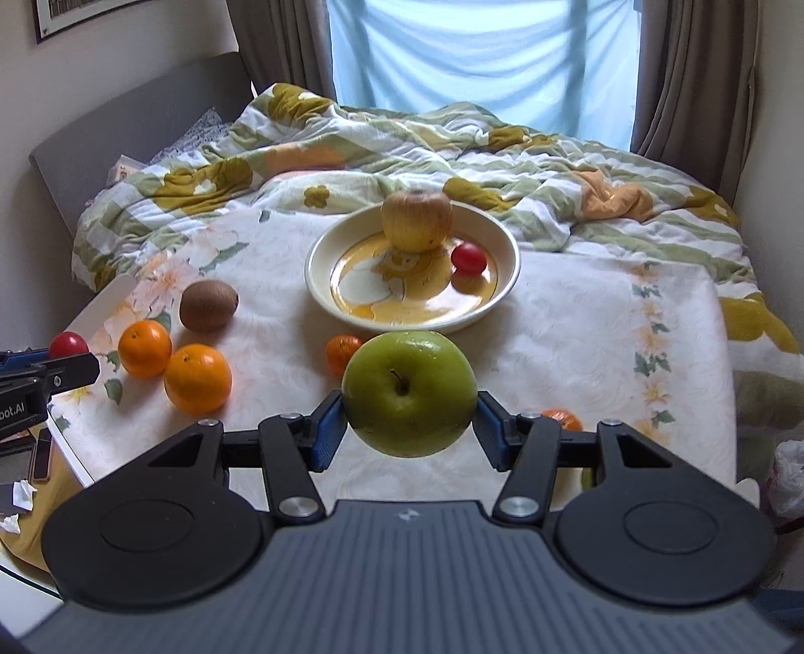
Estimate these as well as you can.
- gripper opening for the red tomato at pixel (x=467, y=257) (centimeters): 3.0
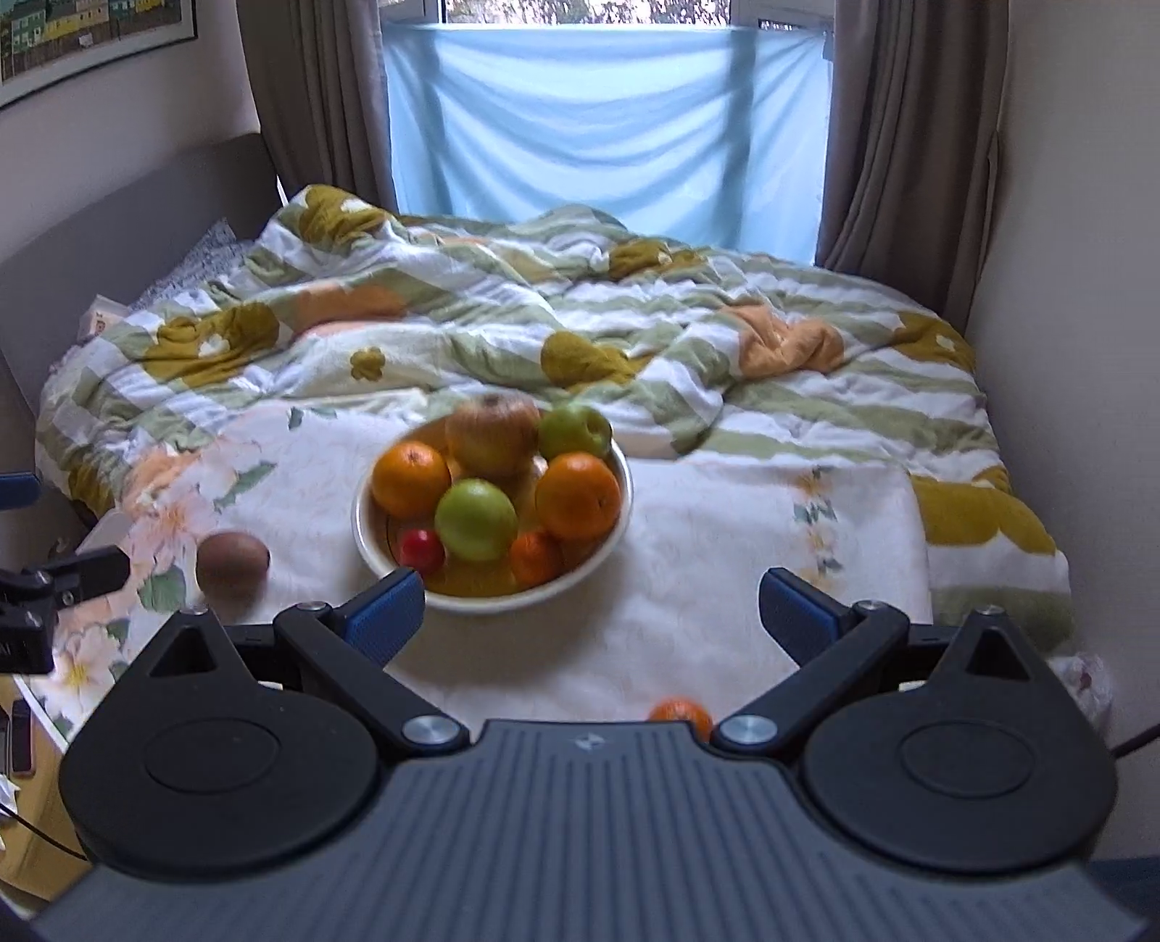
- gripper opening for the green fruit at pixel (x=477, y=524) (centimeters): 5.3
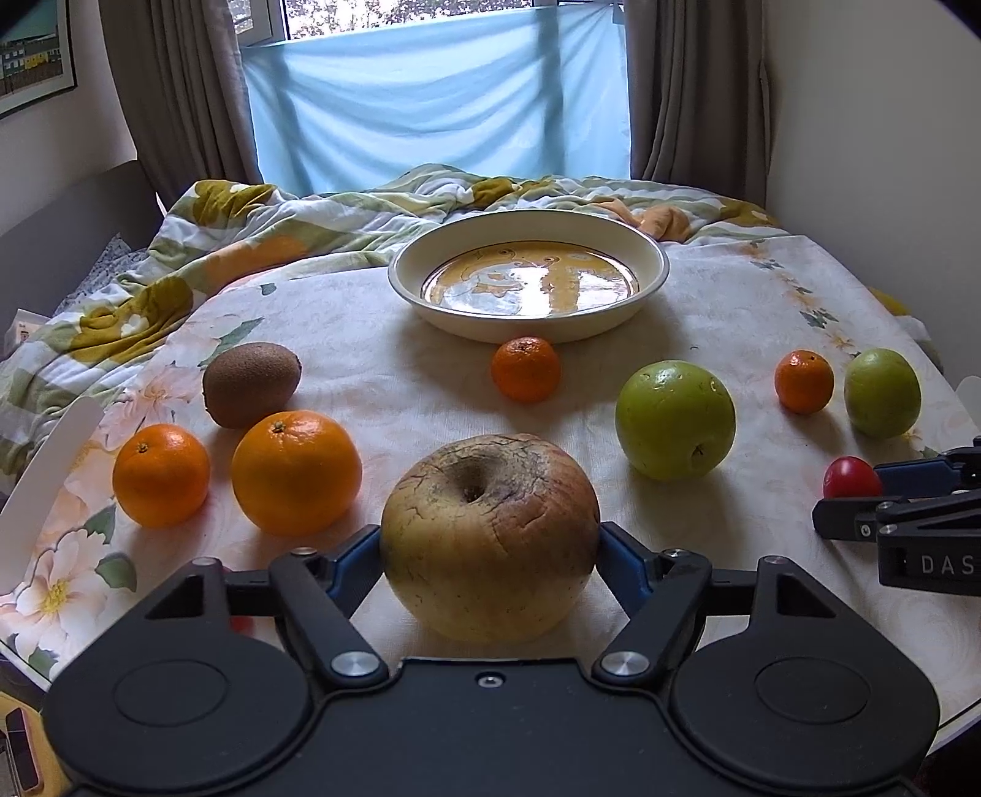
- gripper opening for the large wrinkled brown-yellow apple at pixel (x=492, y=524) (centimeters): 6.2
